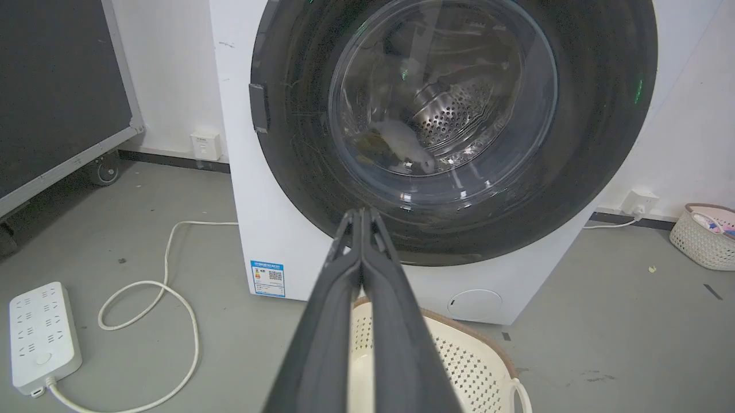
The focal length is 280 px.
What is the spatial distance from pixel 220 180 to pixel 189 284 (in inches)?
19.73

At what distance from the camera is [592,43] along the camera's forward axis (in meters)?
0.299

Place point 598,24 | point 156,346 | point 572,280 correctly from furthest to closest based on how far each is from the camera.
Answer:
point 572,280
point 156,346
point 598,24

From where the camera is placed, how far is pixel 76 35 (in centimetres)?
71.1

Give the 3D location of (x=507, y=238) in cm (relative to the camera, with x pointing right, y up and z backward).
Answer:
(22.2, -6.0, -43.4)

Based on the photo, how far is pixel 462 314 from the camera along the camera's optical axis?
62.9 cm

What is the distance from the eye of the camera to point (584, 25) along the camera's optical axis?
11.52 inches

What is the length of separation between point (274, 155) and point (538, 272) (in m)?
0.529

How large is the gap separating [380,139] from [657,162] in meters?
1.160

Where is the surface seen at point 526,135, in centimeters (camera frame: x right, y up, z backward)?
(23.8, 9.5, -41.0)

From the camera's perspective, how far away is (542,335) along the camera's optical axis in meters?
0.665

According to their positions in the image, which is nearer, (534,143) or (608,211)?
(534,143)

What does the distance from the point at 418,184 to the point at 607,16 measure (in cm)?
30.7

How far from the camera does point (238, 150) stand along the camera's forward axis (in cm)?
43.2

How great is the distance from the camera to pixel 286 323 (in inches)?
24.40

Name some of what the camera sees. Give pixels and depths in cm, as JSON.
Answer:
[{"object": "door", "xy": [597, 132], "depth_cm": 34.3}]

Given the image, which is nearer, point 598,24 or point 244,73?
point 598,24

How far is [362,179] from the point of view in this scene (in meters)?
0.465
